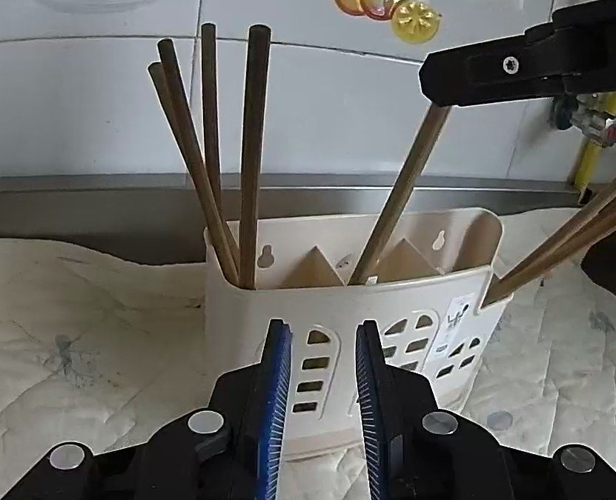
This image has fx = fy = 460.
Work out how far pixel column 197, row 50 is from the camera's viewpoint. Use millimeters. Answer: 308 mm
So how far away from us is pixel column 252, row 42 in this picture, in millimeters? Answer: 133 mm
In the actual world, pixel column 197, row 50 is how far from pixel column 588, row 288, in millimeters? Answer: 520 mm
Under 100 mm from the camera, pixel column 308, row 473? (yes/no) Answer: No
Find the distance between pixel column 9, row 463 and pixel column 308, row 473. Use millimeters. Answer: 196 mm
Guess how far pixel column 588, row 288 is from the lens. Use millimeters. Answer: 504 mm
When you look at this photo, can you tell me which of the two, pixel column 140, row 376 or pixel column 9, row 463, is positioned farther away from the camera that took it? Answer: Pixel column 140, row 376
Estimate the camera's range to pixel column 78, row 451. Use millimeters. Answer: 68 mm
